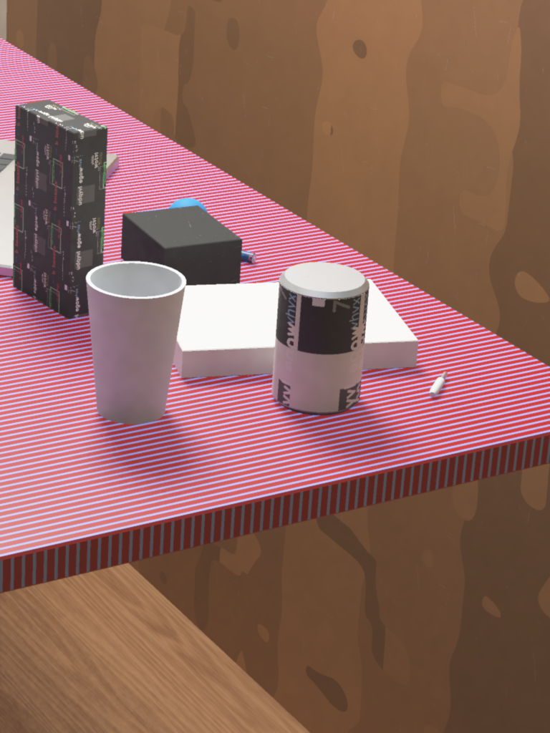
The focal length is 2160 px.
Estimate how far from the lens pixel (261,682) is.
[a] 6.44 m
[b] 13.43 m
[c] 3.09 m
[c] 3.09 m
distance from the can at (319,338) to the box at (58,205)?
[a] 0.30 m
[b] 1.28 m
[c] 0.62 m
[a] 0.30 m
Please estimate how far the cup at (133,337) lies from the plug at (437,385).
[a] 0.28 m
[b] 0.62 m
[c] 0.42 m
[a] 0.28 m
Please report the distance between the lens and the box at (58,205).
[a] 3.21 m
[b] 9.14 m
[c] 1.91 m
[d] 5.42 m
[c] 1.91 m
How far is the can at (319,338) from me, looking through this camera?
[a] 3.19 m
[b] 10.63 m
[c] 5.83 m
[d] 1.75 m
[d] 1.75 m
